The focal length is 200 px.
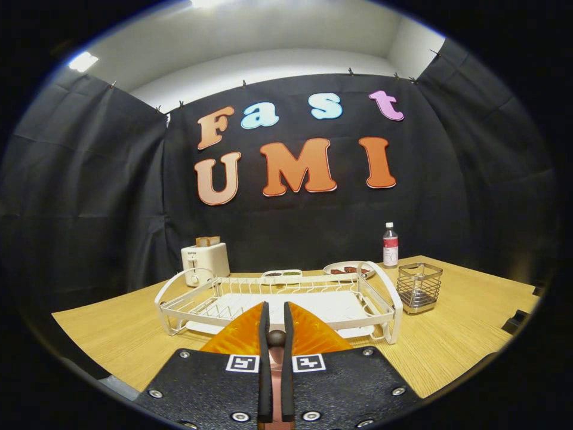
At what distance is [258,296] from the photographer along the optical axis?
0.488 metres

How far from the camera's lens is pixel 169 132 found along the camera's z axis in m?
1.040

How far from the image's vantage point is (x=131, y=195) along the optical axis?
0.771 meters

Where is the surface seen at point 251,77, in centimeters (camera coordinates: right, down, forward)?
(-21.6, -111.0, 101.7)

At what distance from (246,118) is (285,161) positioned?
40.6 centimetres

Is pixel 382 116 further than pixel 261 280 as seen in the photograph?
Yes

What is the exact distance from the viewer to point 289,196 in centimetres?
91.8

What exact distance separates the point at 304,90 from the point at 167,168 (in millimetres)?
1003

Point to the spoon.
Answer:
[276, 365]

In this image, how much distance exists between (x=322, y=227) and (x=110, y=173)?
3.590ft

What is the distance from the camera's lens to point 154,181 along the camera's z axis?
0.934 meters

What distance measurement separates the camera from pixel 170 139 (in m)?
1.033

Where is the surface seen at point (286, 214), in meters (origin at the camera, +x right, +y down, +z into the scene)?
(0.002, -0.002, 0.913)

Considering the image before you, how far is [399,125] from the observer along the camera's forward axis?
2.866 feet

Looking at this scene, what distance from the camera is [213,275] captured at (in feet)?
1.971

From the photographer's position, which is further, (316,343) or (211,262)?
(211,262)

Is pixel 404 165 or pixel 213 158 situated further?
pixel 213 158

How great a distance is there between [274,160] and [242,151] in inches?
7.27
